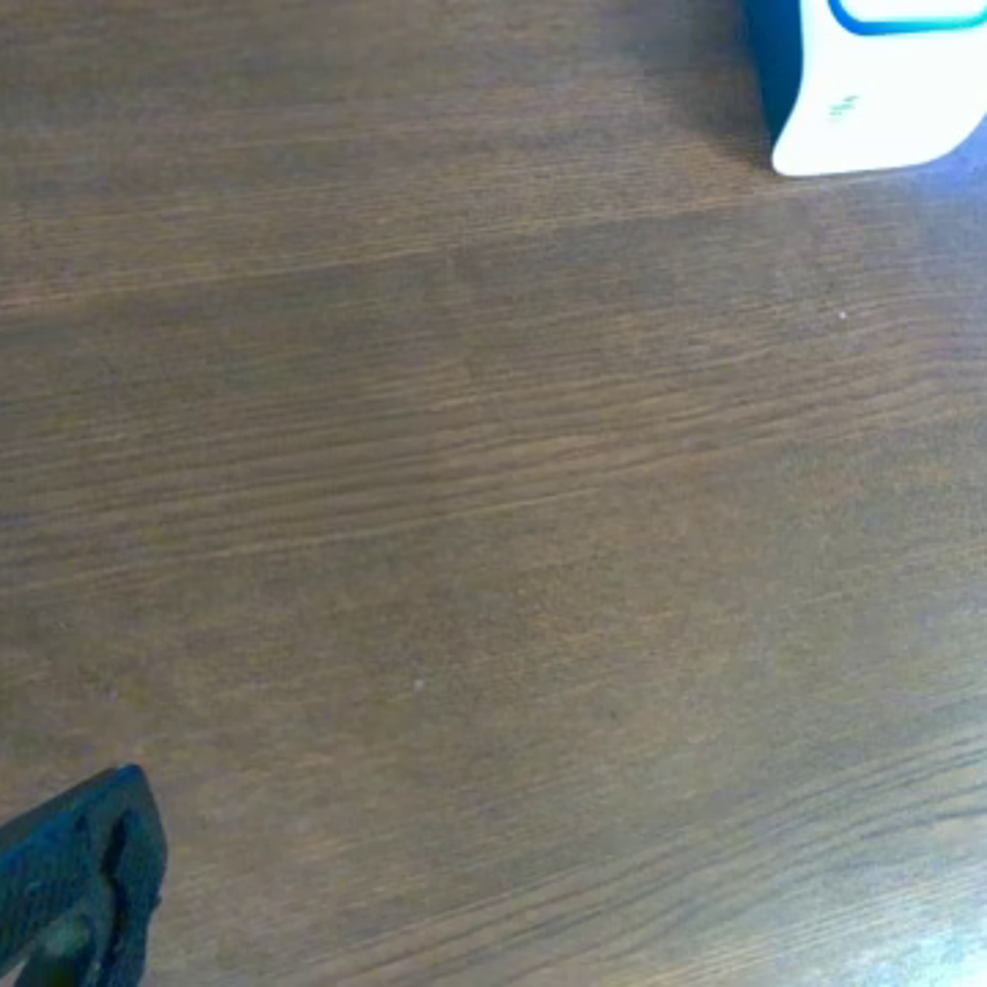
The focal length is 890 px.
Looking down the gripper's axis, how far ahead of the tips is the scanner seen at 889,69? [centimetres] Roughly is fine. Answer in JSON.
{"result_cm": 29}
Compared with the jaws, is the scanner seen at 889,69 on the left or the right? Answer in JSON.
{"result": "right"}
